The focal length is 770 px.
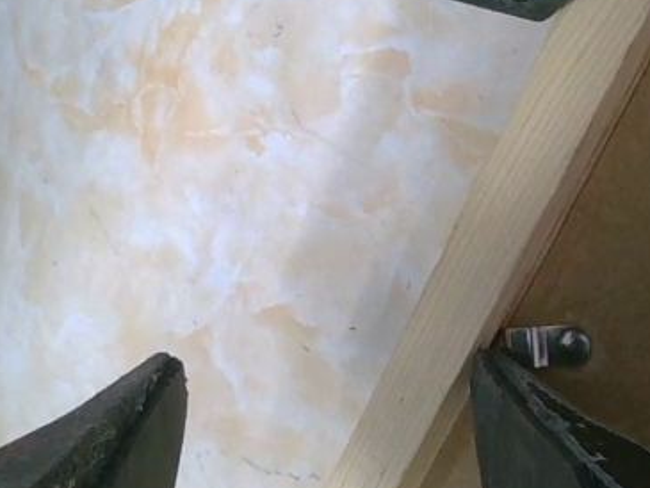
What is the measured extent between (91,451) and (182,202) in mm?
134

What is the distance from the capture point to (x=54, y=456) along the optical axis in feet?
0.305

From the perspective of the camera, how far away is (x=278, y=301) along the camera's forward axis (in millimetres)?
200

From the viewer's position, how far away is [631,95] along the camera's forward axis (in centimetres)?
13.2

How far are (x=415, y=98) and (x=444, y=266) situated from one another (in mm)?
45

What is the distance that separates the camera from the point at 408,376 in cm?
15.2

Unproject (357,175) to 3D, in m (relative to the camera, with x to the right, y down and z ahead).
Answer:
(0.008, -0.016, 0.184)

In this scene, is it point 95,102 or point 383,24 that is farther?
point 95,102

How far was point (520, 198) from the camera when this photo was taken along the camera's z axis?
0.444 ft

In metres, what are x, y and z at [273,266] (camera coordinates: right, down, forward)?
(-0.013, 0.006, 0.201)

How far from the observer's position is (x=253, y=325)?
0.207m

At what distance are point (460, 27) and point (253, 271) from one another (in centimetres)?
8.3

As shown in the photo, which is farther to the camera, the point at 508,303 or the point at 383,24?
the point at 383,24

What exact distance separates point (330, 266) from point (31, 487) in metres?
0.113

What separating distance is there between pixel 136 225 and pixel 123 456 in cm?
13.8

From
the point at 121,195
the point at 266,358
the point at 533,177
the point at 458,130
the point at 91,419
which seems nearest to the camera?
the point at 91,419

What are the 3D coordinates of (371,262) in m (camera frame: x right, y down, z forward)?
(0.011, 0.004, 0.181)

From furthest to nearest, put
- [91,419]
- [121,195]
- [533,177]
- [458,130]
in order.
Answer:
1. [121,195]
2. [458,130]
3. [533,177]
4. [91,419]

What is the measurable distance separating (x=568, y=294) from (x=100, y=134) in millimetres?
165

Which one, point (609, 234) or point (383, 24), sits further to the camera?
point (383, 24)

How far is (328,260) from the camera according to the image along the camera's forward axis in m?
0.189

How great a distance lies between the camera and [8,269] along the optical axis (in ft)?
0.946

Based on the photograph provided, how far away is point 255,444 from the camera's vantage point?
20.7 centimetres
